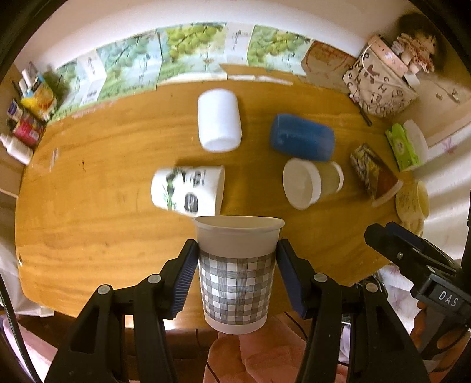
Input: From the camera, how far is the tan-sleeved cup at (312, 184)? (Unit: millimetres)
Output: 217 millimetres
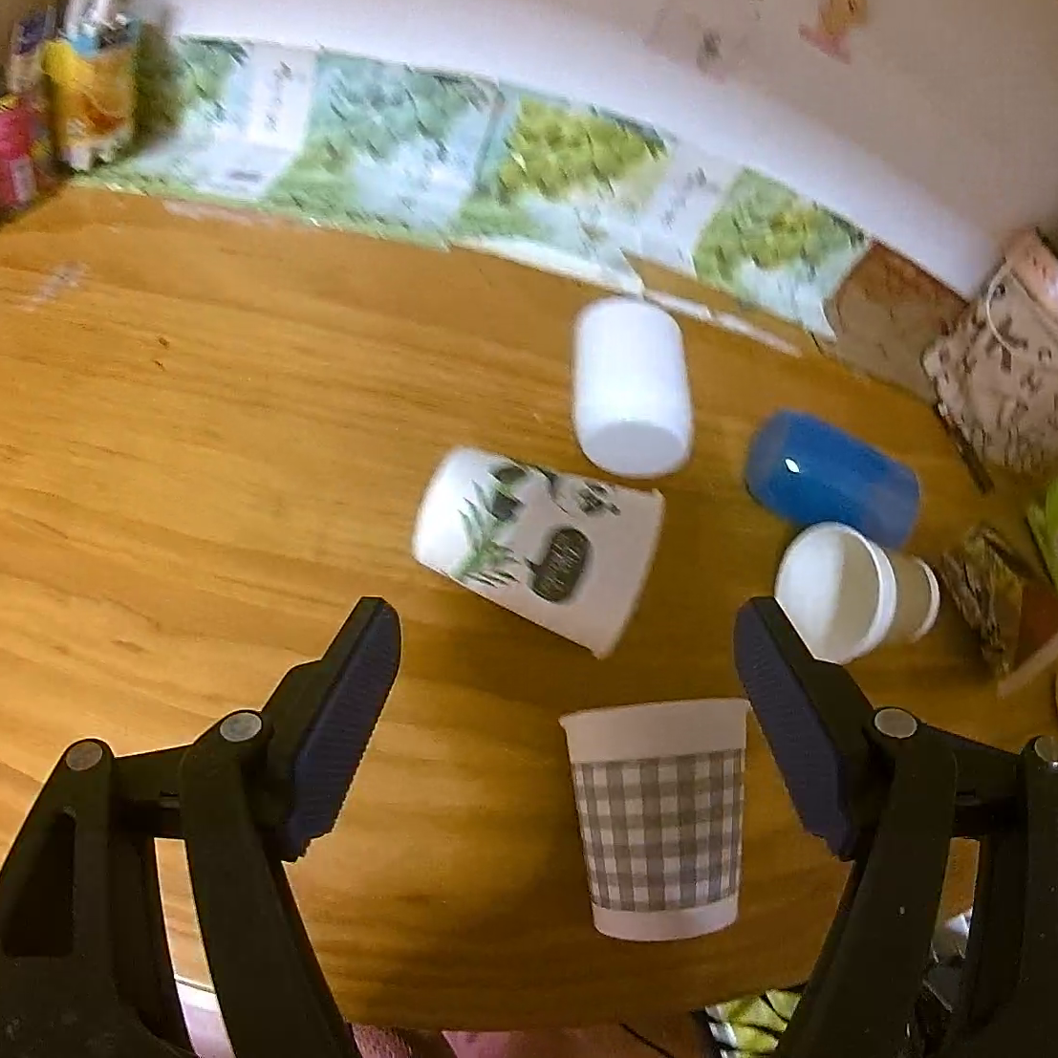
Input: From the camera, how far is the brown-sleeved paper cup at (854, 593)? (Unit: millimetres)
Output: 254 millimetres
